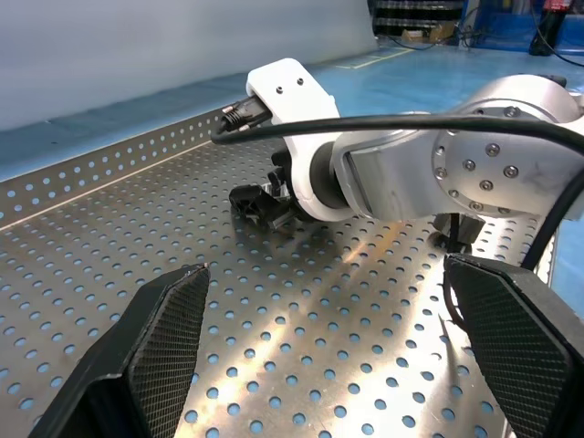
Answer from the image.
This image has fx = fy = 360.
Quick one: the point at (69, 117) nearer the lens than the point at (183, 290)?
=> no
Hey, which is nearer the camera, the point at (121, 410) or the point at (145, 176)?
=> the point at (121, 410)
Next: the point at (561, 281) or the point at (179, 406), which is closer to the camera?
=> the point at (179, 406)
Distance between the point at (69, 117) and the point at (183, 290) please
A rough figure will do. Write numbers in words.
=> twenty-two inches
